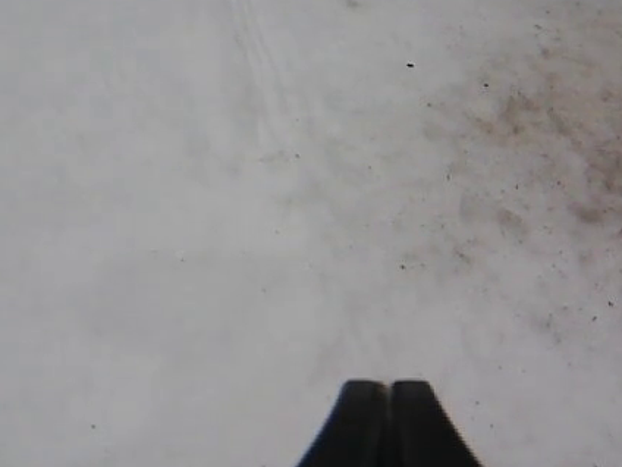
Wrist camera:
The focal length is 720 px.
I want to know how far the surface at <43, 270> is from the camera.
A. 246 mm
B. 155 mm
A. 246 mm
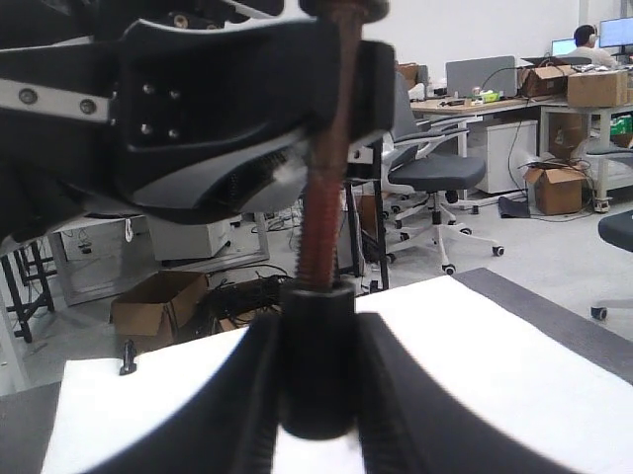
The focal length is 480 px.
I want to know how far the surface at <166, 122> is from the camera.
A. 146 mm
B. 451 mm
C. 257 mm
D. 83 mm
A. 146 mm
